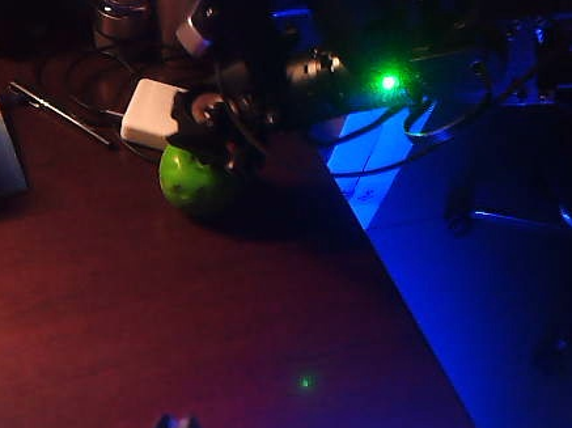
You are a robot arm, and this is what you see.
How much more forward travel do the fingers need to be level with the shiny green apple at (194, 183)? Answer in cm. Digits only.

40.3

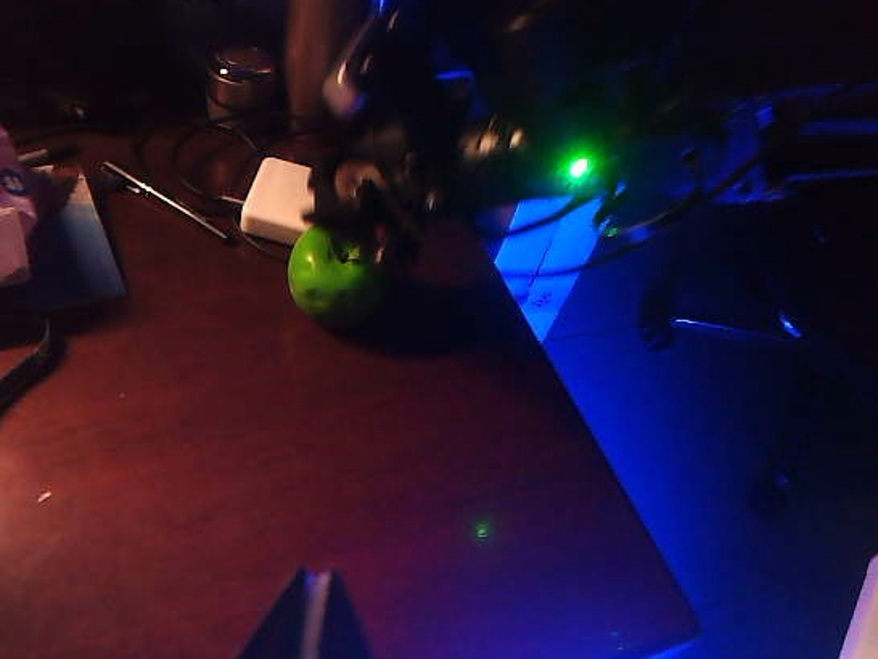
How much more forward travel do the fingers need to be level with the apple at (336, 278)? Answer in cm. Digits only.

40.4

